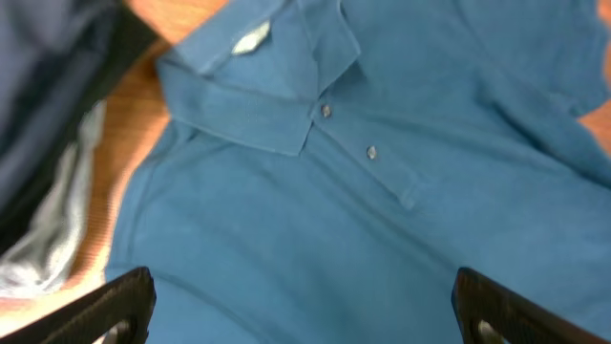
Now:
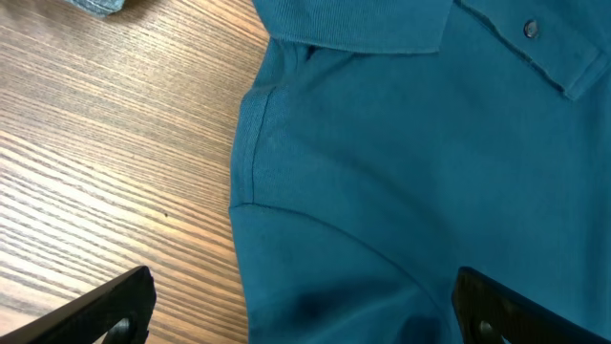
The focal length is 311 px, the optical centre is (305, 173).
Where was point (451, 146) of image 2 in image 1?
[351, 287]
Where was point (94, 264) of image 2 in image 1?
out of view
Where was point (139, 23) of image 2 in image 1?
[79, 284]
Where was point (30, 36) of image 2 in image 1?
out of view
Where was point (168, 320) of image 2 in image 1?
out of view
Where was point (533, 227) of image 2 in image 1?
[446, 325]
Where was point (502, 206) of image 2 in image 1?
[413, 317]
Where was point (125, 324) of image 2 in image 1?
on the gripper
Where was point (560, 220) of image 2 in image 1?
hidden
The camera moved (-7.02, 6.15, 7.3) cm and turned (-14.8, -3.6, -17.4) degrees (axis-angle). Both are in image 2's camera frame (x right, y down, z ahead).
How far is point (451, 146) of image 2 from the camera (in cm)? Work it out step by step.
In image 1: (351, 287)
Lens distortion: small
Without the rotation = (351, 287) rotated by (14.8, 3.6, 17.4) degrees = (345, 214)
Parallax in x = 345 - 451 = -106 px
Pixels from centre = 345 - 305 = 40 px
Depth = (focal length * move right - pixels from centre * move ahead) / parallax = (311 * (-7.02) - 40 * 7.3) / (-106) = (-2183.22 - 292) / (-106) = -2475.22 / (-106) = 23.4 cm
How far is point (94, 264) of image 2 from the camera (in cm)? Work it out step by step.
In image 1: out of view, so can't triangulate
Depth ≈ 22.1 cm
